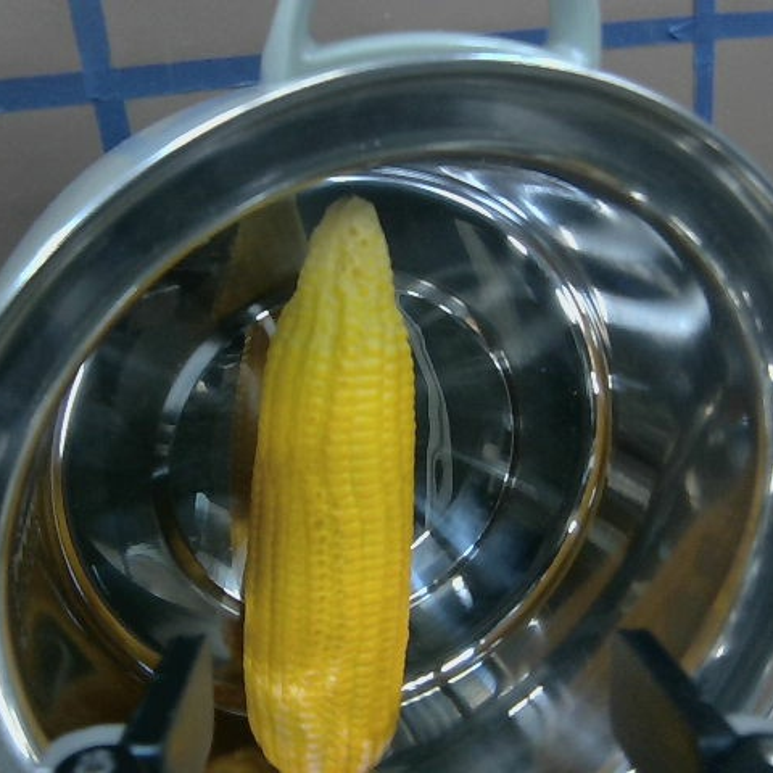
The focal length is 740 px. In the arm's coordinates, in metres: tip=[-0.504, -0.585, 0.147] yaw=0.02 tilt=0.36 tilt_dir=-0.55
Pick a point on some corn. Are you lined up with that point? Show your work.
Corn: pixel (327, 578)
Where the gripper would land: (327, 532)
Error right in the image: about 0.000 m
Error up in the image: about -0.016 m
Image right, in the arm's axes = (cos(yaw), sin(yaw)) = (cos(0.02), sin(0.02)) = (1.000, 0.020)
Image up, in the arm's axes = (-sin(yaw), cos(yaw)) = (-0.020, 1.000)
Move = error right * image right + error up * image up = 0.000 * (1.000, 0.020) + (-0.016) * (-0.020, 1.000) = (0.000, -0.016) m
New position = tip + move = (-0.504, -0.585) + (0.000, -0.016) = (-0.504, -0.601) m
Length of the move = sqrt(0.000^2 + (-0.016)^2) = 0.016 m
Lined up (within 0.02 m)? 0.016 < 0.02, so yes
